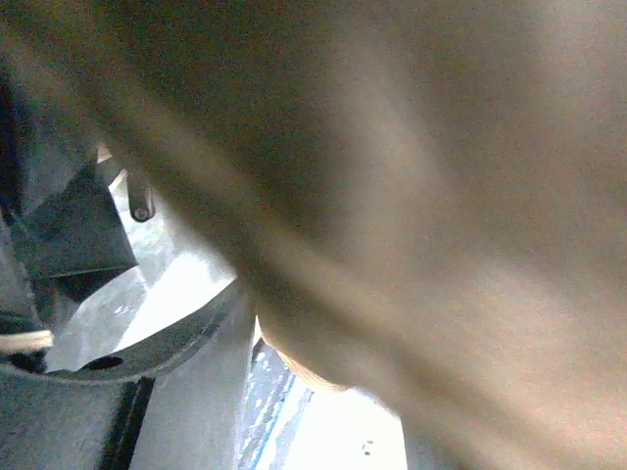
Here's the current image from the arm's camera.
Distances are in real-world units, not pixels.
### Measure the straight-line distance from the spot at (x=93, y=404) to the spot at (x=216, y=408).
roughly 0.029 m

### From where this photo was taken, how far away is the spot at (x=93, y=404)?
roughly 0.043 m

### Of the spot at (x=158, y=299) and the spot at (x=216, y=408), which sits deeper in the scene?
the spot at (x=158, y=299)

